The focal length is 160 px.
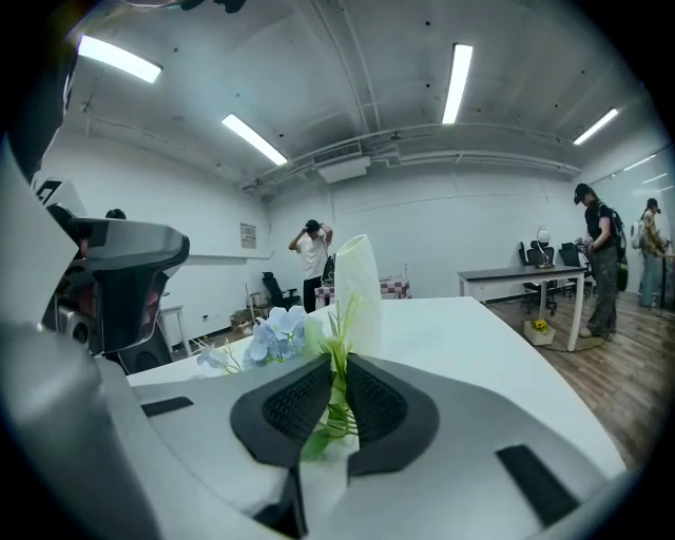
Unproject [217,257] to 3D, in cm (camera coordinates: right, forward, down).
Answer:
(-219.7, 248.6, -28.7)

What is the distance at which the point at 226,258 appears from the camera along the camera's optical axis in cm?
265.3

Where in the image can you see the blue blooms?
(277, 331)

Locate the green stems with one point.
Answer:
[339,385]

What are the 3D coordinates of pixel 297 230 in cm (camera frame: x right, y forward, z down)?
(-91.5, 346.2, -97.4)

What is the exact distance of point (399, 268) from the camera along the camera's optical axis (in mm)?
2908

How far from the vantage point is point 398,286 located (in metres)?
1.474

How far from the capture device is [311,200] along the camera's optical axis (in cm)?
329.9

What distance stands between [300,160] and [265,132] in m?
0.859

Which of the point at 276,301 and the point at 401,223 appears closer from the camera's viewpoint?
the point at 401,223

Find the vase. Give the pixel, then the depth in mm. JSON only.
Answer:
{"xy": [357, 287], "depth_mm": 203}

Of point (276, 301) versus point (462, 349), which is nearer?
point (462, 349)

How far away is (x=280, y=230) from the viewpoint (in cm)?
360.8

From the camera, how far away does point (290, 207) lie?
346.5cm

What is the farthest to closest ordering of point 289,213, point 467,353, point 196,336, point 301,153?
point 289,213 > point 301,153 > point 196,336 > point 467,353

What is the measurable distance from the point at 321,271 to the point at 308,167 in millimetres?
2101

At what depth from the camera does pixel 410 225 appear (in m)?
2.755

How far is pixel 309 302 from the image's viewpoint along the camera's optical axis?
222.0 cm

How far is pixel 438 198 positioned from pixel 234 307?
439.7 cm

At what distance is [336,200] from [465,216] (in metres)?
2.543
